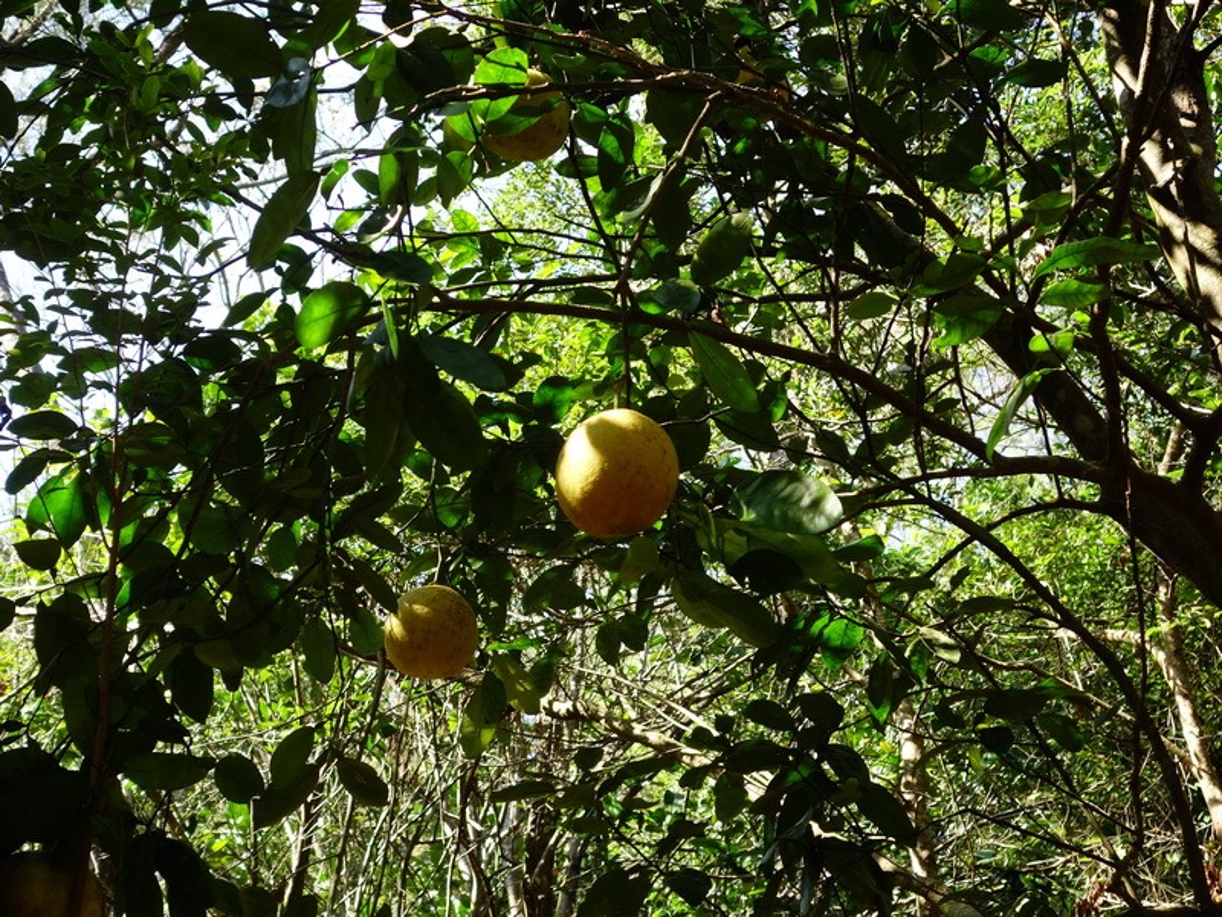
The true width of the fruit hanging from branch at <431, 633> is 8.0cm.
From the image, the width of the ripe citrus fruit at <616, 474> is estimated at 8.1cm.
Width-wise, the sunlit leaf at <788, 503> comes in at 4.1cm.
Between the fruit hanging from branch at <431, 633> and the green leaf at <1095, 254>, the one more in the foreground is the green leaf.
